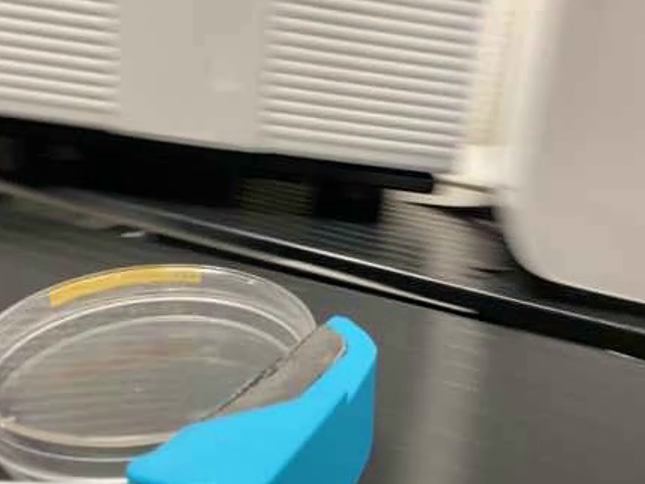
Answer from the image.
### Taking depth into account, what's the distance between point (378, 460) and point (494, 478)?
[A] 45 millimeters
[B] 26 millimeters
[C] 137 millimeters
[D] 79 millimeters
B

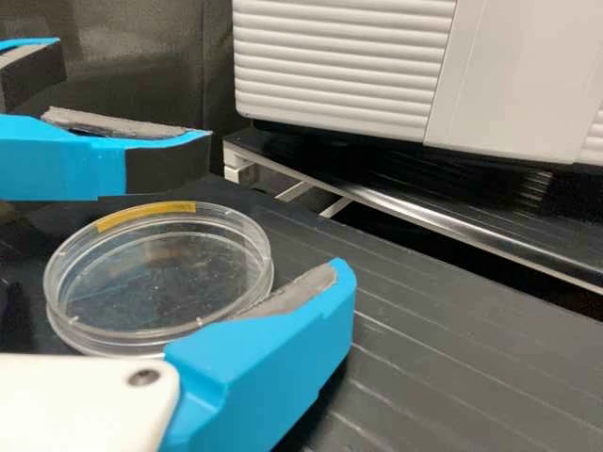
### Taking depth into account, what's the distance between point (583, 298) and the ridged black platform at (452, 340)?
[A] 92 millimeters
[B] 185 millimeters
A

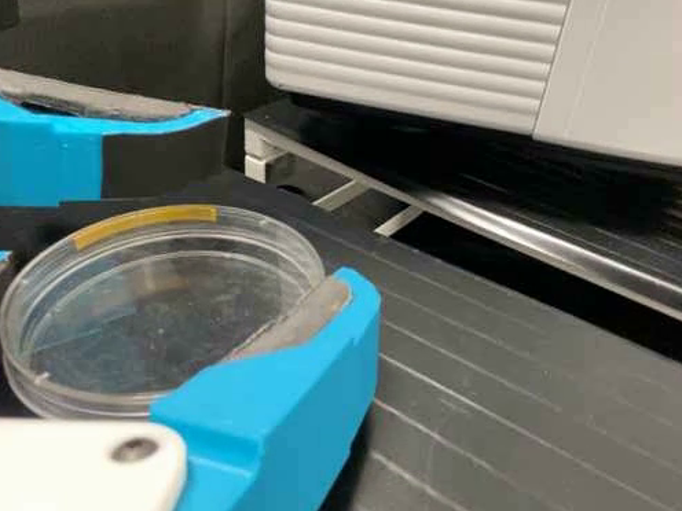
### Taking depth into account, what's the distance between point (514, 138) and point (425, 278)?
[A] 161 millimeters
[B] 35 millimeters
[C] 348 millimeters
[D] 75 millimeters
D

